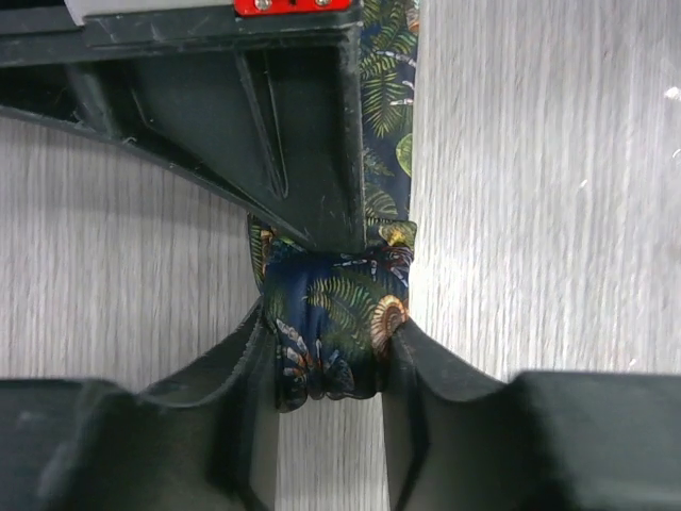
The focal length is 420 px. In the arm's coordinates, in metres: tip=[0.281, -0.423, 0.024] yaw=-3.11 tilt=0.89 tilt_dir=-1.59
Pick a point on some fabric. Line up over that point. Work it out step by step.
Fabric: at (334, 308)
Going straight down, the gripper lands at: (332, 308)
Error right in the picture ≈ -0.001 m
Error up in the picture ≈ 0.003 m
Picture right, in the arm's axes = (cos(yaw), sin(yaw)) = (cos(-3.11), sin(-3.11)) = (-1.000, -0.032)
Picture up, in the arm's axes = (-sin(yaw), cos(yaw)) = (0.032, -1.000)
Move = error right * picture right + error up * picture up = -0.001 * (-1.000, -0.032) + 0.003 * (0.032, -1.000) = (0.001, -0.003) m
Target = tip + move = (0.281, -0.423) + (0.001, -0.003) = (0.282, -0.426) m
Distance to move = sqrt(0.001^2 + (-0.003)^2) = 0.003 m
Lined up before the move (within 0.02 m)? 0.003 < 0.02, so yes
